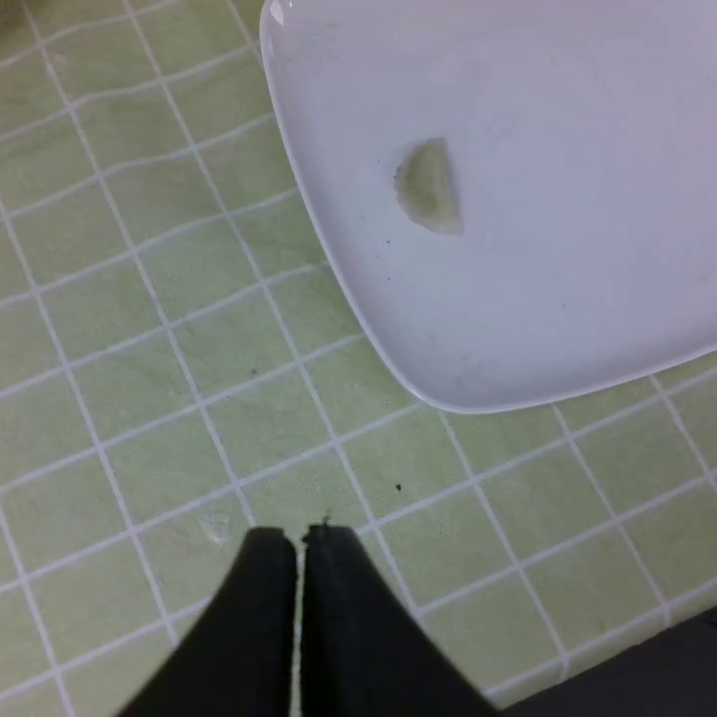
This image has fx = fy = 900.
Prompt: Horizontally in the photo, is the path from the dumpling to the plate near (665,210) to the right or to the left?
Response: right

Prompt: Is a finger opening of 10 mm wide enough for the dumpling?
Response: no

